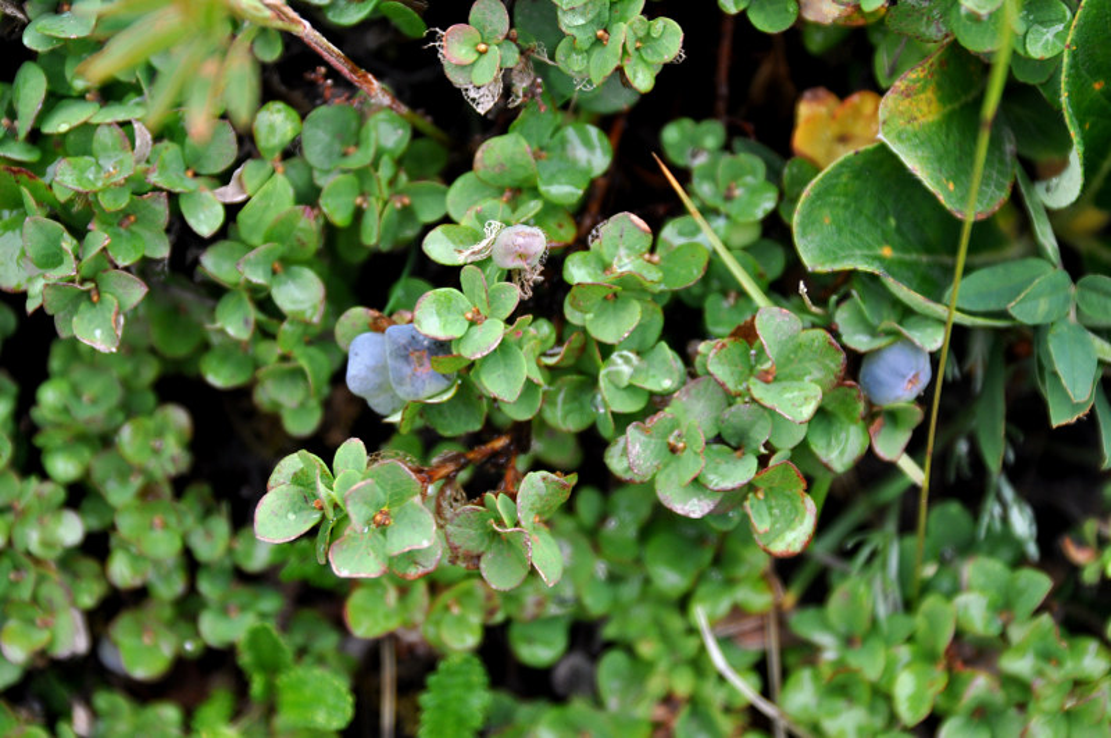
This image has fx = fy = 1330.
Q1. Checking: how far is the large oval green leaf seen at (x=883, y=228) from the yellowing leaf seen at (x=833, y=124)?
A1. approx. 0.013 m

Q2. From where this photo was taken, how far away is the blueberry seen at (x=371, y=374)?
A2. approx. 0.124 m

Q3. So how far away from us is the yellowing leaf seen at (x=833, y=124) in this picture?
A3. approx. 0.141 m

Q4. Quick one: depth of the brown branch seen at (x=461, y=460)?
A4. approx. 0.128 m

